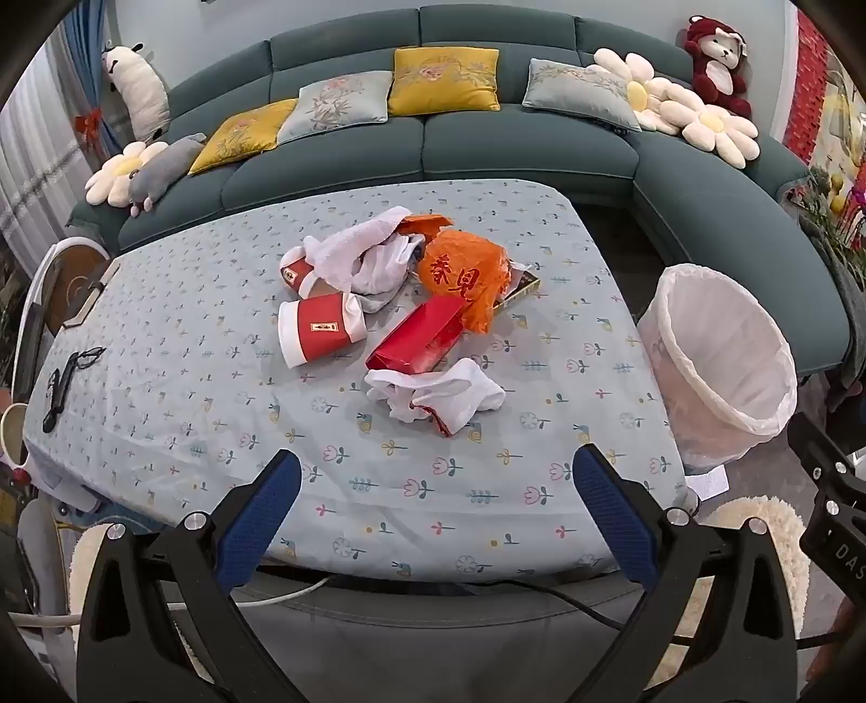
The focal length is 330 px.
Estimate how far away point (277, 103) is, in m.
1.01
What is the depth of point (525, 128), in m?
0.83
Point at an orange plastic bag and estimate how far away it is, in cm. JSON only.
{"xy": [465, 276], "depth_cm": 32.7}
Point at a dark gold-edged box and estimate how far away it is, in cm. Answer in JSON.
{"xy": [519, 289], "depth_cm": 35.7}
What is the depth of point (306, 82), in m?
1.03
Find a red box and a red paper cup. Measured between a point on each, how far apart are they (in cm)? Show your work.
Red box: pixel (419, 336), depth ~ 28.8 cm
Red paper cup: pixel (319, 331), depth ~ 31.3 cm
Difference in the image plane ~ 10.0 cm
Depth difference = 31.3 - 28.8 = 2.5 cm
Straight-line distance = sqrt(difference in the image plane**2 + depth difference**2) = sqrt(10.0**2 + 2.5**2) = 10.3 cm
